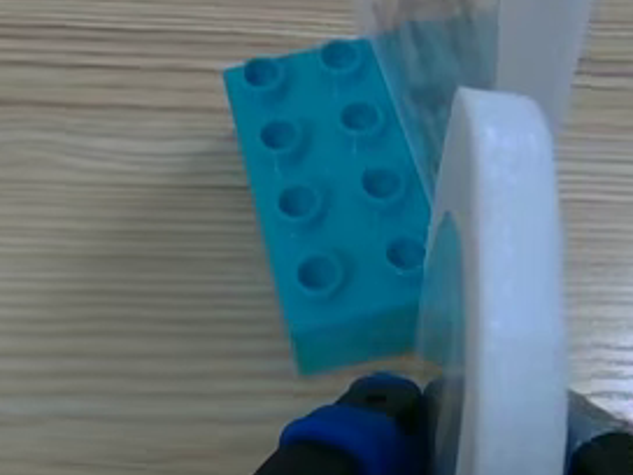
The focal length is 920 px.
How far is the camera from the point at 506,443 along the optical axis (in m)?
0.100

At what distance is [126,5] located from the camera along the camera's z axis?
0.795 feet

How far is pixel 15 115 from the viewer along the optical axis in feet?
0.739

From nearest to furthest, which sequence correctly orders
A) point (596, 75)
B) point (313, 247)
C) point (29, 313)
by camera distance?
point (313, 247), point (29, 313), point (596, 75)

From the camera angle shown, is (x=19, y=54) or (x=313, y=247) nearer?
(x=313, y=247)

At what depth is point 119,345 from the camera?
19.0 cm

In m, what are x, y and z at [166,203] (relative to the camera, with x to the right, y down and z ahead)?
(-0.033, -0.007, 0.208)

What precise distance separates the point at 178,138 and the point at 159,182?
0.042 ft

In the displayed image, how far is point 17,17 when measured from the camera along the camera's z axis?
0.242 m

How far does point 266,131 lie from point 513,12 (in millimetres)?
89

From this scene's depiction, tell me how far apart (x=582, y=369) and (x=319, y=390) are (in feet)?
0.175

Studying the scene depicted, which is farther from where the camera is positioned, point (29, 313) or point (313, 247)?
point (29, 313)

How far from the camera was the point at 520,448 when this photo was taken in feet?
0.328

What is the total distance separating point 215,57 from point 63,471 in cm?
10.7

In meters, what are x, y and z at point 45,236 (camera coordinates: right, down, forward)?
(-0.059, 0.000, 0.206)

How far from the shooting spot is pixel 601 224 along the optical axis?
0.652 feet

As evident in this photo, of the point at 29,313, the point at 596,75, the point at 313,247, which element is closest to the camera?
the point at 313,247

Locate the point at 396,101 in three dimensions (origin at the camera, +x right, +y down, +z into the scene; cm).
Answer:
(1.5, -2.5, 17.9)

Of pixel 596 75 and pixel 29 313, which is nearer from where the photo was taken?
pixel 29 313

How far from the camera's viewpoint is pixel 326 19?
0.775 ft

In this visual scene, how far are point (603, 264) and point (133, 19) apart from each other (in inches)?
5.10

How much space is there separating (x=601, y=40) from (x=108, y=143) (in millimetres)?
120

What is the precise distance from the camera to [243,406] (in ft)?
0.592
